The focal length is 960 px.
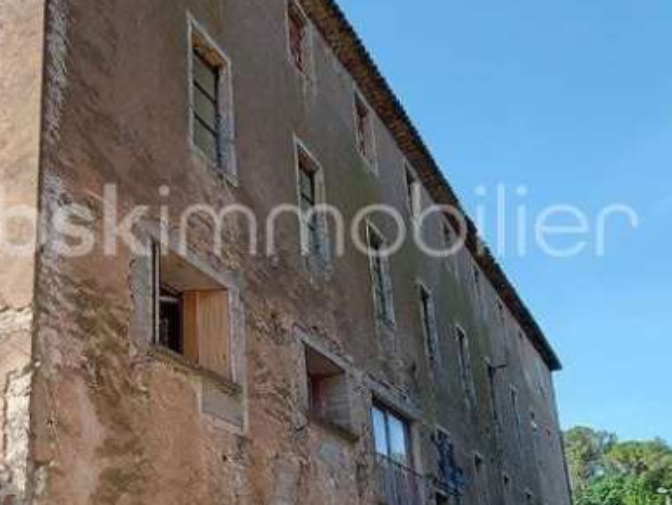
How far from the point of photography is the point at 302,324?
44.2ft

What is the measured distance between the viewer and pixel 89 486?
795 centimetres

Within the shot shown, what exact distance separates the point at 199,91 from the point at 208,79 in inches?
16.7

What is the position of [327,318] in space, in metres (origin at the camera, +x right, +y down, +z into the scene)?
(-0.22, 0.97, 14.48)

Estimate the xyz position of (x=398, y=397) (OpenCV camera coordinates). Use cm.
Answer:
(97, 248, 1699)

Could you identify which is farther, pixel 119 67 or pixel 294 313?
pixel 294 313

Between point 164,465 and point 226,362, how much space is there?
1984 mm

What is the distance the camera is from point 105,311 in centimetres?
881

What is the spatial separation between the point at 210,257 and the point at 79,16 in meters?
3.17

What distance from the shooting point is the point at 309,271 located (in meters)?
14.3

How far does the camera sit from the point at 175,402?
31.6 feet

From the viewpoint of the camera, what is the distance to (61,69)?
895cm

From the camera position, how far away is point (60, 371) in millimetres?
7945

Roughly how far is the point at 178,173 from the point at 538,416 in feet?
82.4

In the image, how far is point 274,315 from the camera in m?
12.6

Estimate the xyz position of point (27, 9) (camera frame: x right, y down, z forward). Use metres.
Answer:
(-3.02, -2.35, 8.93)

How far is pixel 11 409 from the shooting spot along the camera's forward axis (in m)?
7.55

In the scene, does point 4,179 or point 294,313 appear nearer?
point 4,179

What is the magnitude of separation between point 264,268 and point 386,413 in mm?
4775

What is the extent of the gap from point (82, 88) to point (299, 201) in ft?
19.0

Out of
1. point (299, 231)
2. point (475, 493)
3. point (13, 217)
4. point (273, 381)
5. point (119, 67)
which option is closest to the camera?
point (13, 217)

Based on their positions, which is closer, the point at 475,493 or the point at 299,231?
the point at 299,231

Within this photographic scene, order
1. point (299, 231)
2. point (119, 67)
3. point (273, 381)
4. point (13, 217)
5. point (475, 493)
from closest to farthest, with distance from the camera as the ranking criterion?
point (13, 217) → point (119, 67) → point (273, 381) → point (299, 231) → point (475, 493)
